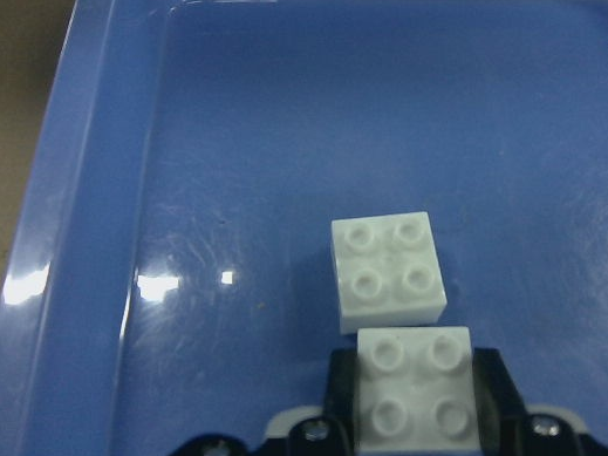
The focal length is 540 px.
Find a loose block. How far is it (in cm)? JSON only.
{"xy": [387, 270], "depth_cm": 16.8}
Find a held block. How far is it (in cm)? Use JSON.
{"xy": [416, 388], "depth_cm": 14.6}
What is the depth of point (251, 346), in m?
0.17
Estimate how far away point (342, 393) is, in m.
0.13
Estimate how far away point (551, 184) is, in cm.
21.2
